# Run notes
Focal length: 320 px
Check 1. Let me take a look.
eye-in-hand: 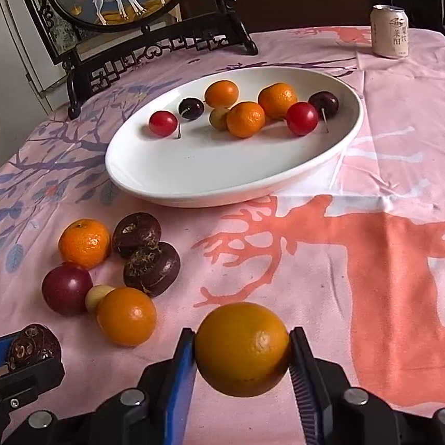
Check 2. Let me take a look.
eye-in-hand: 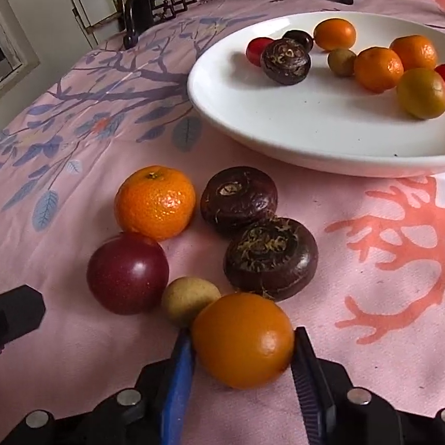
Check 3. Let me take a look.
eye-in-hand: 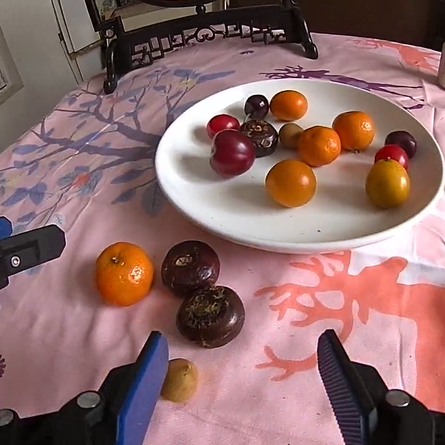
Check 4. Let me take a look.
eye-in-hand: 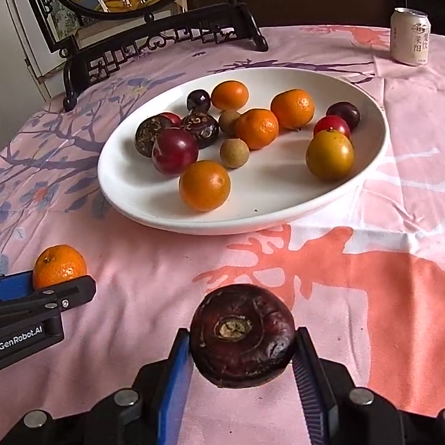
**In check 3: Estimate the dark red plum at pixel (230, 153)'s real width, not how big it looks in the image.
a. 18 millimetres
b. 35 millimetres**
b. 35 millimetres

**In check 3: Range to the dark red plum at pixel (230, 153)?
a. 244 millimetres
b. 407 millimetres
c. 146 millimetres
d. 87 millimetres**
a. 244 millimetres

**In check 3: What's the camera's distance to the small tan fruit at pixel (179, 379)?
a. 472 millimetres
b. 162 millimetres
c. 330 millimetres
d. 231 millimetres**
b. 162 millimetres

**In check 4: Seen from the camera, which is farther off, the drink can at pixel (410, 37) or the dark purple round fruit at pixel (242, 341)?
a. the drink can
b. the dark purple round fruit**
a. the drink can

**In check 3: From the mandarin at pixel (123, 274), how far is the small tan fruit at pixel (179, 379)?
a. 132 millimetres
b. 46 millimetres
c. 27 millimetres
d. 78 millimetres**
d. 78 millimetres

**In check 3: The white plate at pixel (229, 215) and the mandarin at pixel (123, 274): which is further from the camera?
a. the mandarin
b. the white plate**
b. the white plate

